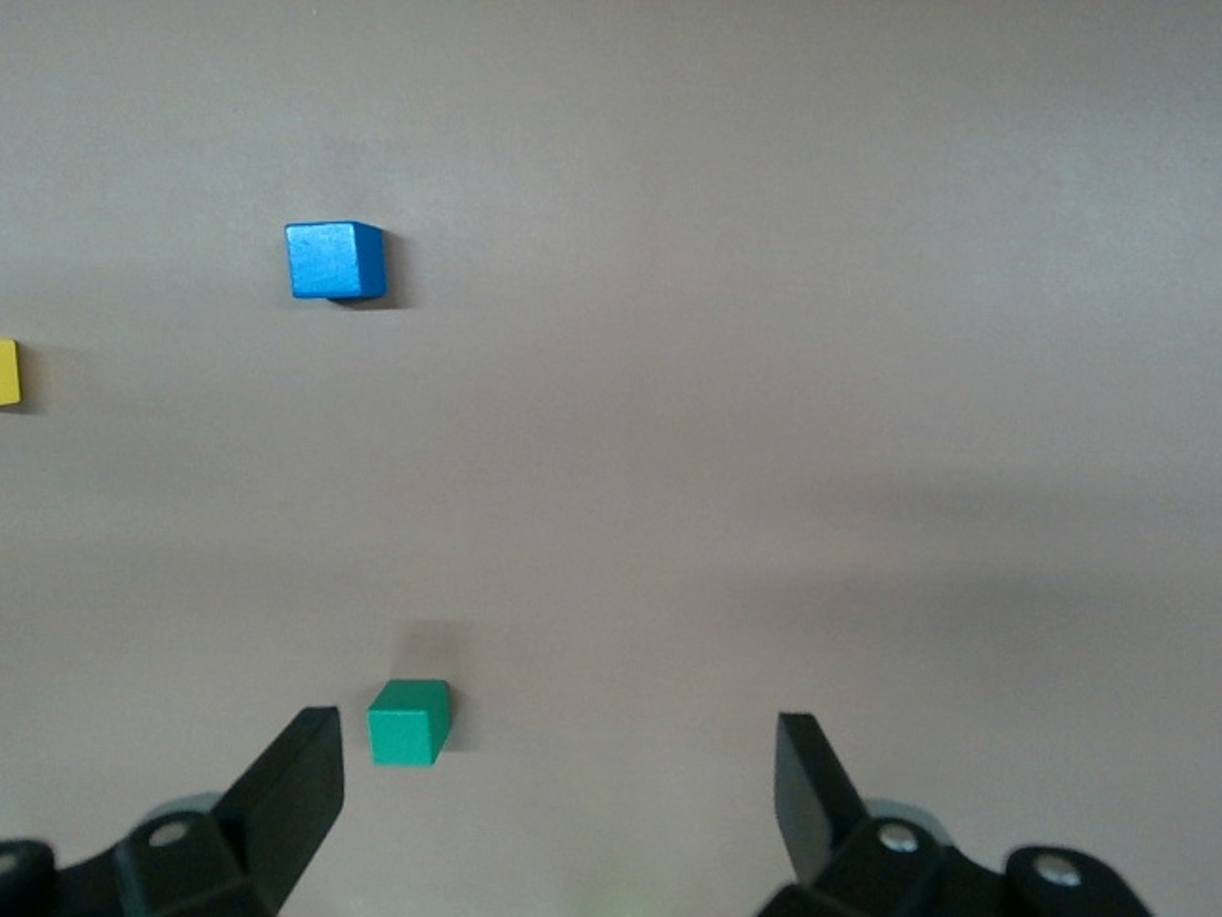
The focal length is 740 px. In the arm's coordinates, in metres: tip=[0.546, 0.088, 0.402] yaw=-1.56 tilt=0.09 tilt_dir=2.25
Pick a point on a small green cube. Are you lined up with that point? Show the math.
Small green cube: pixel (409, 715)
Where the gripper would land: (634, 448)
Gap right in the picture ≈ -0.171 m
Gap up in the picture ≈ -0.198 m
Picture right, in the arm's axes = (cos(yaw), sin(yaw)) = (cos(-1.56), sin(-1.56)) = (0.011, -1.000)
Picture up, in the arm's axes = (-sin(yaw), cos(yaw)) = (1.000, 0.011)
Move = gap right × picture right + gap up × picture up = -0.171 × (0.011, -1.000) + (-0.198) × (1.000, 0.011) = (-0.200, 0.169) m
Target = tip + move = (0.546, 0.088) + (-0.200, 0.169) = (0.346, 0.257) m
Distance to move = √((-0.200)² + 0.169²) = 0.262 m
Lined up (within 0.02 m)? 0.262 ≥ 0.02, so no
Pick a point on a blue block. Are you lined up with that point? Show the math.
Blue block: pixel (337, 258)
Where the gripper would land: (634, 448)
Gap right in the picture ≈ -0.201 m
Gap up in the picture ≈ 0.139 m
Picture right, in the arm's axes = (cos(yaw), sin(yaw)) = (cos(-1.56), sin(-1.56)) = (0.011, -1.000)
Picture up, in the arm's axes = (-sin(yaw), cos(yaw)) = (1.000, 0.011)
Move = gap right × picture right + gap up × picture up = -0.201 × (0.011, -1.000) + 0.139 × (1.000, 0.011) = (0.137, 0.203) m
Target = tip + move = (0.546, 0.088) + (0.137, 0.203) = (0.683, 0.291) m
Distance to move = √(0.137² + 0.203²) = 0.245 m
Lined up (within 0.02 m)? 0.245 ≥ 0.02, so no
